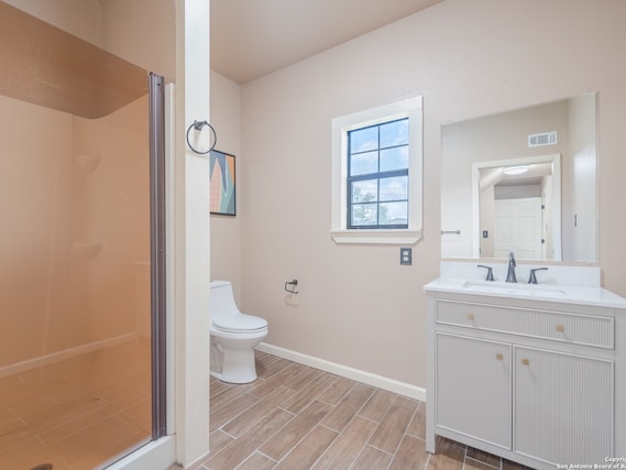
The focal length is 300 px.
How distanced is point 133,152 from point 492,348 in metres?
2.13

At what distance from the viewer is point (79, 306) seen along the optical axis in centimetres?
187

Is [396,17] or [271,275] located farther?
[271,275]

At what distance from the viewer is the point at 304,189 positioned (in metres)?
2.67

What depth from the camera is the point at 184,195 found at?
1.45 m

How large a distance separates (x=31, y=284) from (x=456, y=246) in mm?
2682

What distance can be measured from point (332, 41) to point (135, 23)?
143 cm

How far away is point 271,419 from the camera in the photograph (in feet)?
6.02

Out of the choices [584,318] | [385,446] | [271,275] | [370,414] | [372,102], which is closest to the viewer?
[584,318]

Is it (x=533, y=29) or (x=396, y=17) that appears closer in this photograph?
(x=533, y=29)

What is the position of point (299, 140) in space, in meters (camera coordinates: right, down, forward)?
(-0.13, -0.85, 2.69)

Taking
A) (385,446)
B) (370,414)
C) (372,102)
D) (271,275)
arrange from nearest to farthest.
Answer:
(385,446), (370,414), (372,102), (271,275)

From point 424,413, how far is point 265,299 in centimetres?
160

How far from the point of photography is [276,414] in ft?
6.22

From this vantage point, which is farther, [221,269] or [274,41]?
[221,269]

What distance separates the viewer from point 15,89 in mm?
1599

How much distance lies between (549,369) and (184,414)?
171 centimetres

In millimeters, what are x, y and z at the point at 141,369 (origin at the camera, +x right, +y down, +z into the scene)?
(-915, 712, 1541)

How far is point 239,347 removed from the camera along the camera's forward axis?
2243 millimetres

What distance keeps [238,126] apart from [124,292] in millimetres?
2037

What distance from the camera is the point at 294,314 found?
2.73 m

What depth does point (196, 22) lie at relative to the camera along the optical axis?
4.84 ft

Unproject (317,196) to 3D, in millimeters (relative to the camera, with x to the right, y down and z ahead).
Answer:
(31, -334, 2594)
